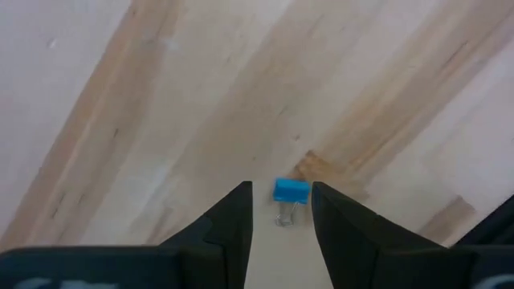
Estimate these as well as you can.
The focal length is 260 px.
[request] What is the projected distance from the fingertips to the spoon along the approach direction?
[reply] I can't tell, because I don't see any spoon.
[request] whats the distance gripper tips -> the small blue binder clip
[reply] 1.6 cm
